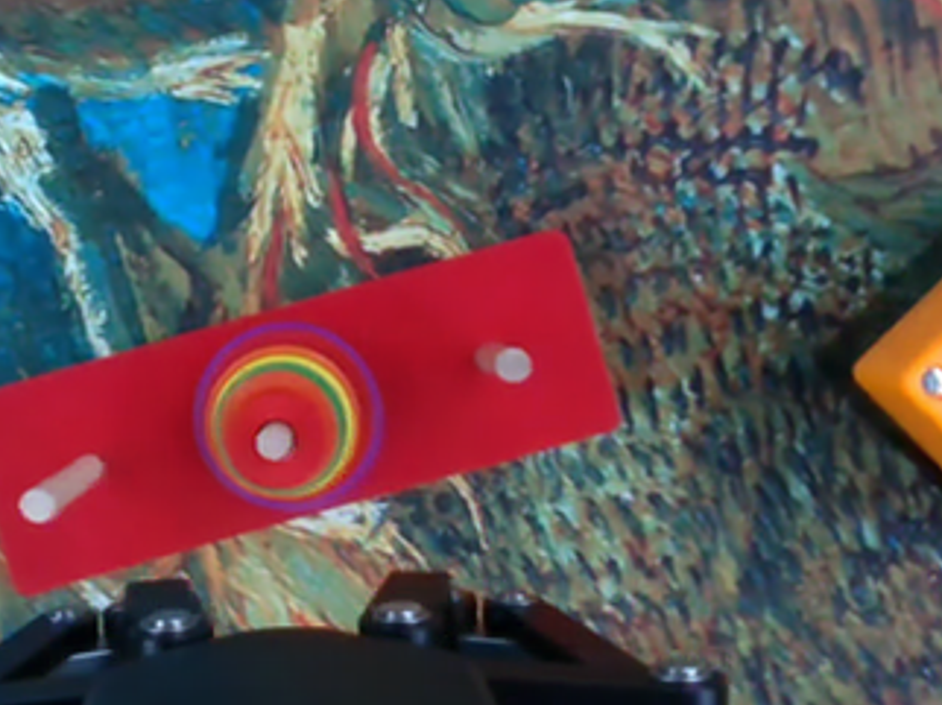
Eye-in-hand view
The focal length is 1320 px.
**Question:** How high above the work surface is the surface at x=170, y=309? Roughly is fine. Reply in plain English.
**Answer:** Its height is 0 cm.

